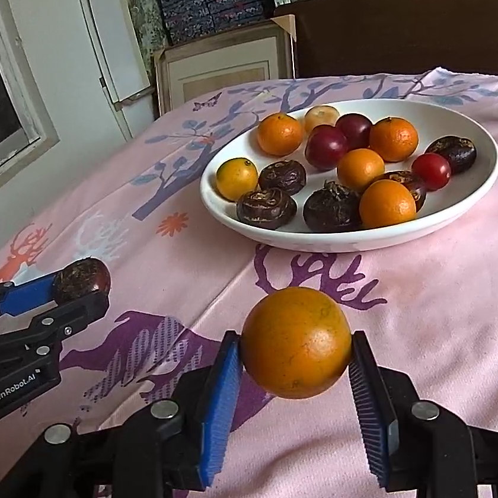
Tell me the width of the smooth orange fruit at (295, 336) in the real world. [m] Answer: 0.034 m
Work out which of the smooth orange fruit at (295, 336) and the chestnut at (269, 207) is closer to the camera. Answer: the smooth orange fruit
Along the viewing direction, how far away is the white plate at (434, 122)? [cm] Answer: 33.9 cm
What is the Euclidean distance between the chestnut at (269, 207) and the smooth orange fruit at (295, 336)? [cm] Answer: 16.5 cm
